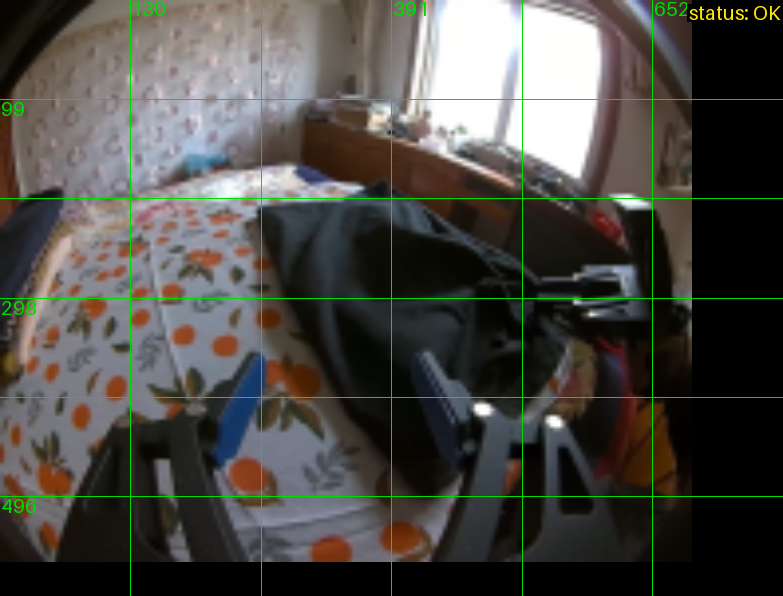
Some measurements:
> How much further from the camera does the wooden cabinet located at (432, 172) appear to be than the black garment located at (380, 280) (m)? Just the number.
1.049
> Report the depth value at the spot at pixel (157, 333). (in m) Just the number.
0.171
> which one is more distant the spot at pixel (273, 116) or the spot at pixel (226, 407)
spot at pixel (273, 116)
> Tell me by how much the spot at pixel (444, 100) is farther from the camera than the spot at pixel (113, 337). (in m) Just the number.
1.238
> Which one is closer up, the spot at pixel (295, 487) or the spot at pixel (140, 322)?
spot at pixel (295, 487)
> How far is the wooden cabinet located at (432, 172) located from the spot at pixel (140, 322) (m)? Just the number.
1.470
